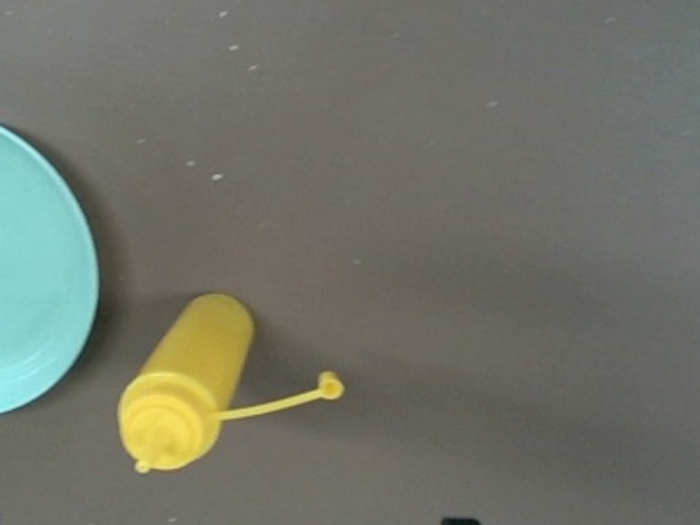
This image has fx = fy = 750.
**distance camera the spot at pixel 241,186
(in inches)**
approximately 18.0 in

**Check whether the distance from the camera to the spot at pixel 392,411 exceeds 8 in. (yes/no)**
yes

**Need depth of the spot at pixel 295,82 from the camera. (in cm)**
approximately 44.2 cm

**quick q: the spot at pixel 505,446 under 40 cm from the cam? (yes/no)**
no

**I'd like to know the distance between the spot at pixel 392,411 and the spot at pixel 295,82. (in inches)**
approximately 8.6 in

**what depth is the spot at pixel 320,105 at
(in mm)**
approximately 445 mm

